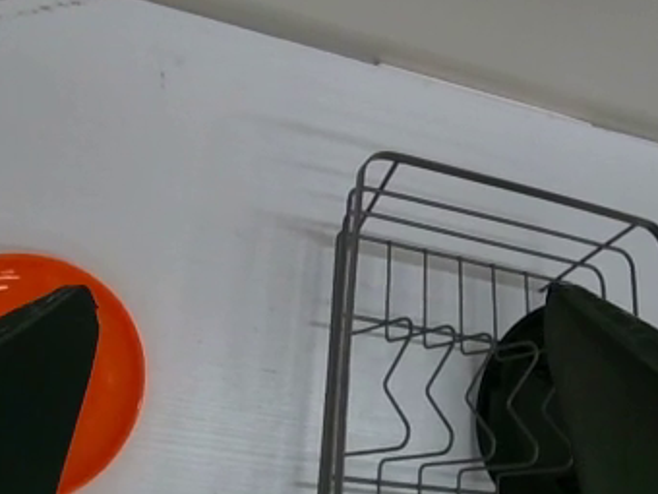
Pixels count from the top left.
- Now find how far the orange plate at pixel <117, 370> is from the black plate at pixel <513, 411>. Answer in meters. Number only.
= 0.277
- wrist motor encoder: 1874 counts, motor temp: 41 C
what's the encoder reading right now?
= 1874 counts
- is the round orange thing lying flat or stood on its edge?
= It's lying flat.
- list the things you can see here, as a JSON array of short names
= ["orange plate", "wire dish rack", "black plate", "white tabletop", "gripper fingers"]
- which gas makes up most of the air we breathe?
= nitrogen
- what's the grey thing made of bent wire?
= a dish rack
